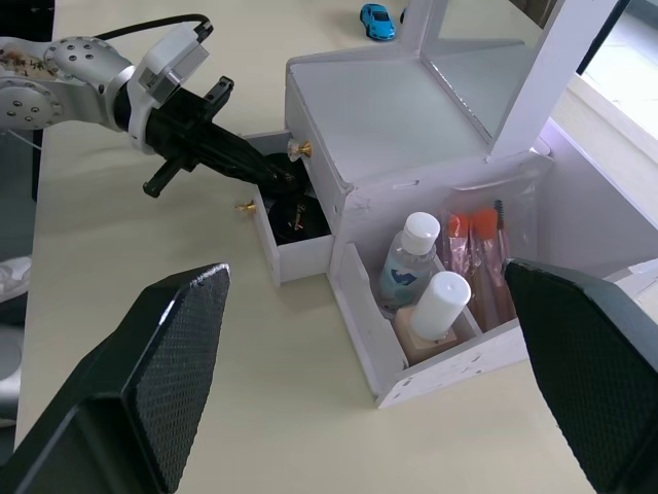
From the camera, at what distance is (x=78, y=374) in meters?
0.06

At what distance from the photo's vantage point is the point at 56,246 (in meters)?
0.36

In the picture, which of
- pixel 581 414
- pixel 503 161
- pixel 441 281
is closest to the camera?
pixel 581 414

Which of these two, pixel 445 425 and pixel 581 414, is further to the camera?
pixel 445 425

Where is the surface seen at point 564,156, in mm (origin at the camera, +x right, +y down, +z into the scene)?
(197, -72, 335)

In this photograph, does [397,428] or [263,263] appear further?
[263,263]

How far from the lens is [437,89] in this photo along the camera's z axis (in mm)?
366

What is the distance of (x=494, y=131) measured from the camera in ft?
1.05

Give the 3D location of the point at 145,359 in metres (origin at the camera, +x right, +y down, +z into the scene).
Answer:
(-0.028, 0.018, 0.060)

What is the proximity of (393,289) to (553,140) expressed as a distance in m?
0.19

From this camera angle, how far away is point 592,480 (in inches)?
2.75

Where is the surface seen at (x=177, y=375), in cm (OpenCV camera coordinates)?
(-2.6, 2.3, 7.0)

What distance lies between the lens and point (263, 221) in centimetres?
35.3

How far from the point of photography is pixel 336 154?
0.991 feet

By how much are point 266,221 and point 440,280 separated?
16.0cm

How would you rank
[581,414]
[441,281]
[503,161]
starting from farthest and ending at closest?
[503,161] > [441,281] > [581,414]

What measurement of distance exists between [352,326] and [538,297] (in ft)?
0.83

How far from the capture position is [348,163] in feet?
0.98

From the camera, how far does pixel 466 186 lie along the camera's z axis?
335 millimetres

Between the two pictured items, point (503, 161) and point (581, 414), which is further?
point (503, 161)

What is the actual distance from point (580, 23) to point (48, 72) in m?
0.40

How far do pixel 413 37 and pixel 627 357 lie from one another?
1.243 ft

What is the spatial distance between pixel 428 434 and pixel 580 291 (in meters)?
0.27
